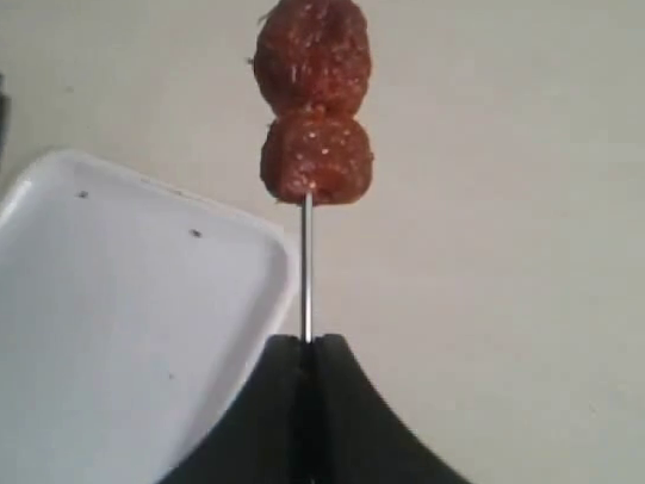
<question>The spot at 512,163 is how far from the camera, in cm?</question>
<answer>roughly 28.6 cm</answer>
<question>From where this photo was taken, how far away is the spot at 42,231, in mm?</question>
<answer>roughly 333 mm</answer>
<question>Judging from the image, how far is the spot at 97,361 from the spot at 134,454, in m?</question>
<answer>roughly 0.051 m</answer>
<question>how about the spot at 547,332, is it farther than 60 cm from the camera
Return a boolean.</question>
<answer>false</answer>
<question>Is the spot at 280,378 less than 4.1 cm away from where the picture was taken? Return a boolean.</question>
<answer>false</answer>
